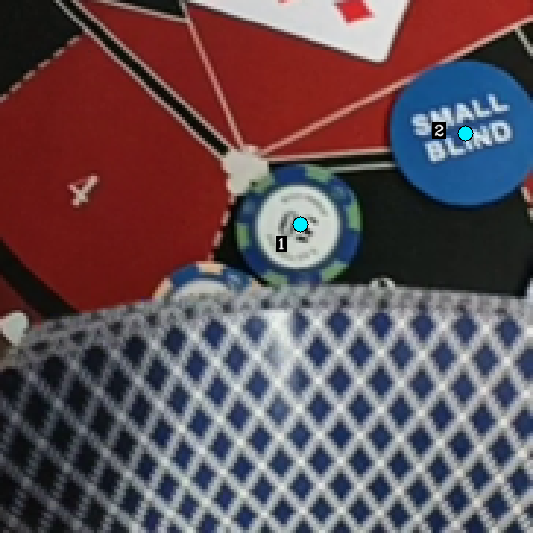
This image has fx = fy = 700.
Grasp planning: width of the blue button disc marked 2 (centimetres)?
4.9 centimetres
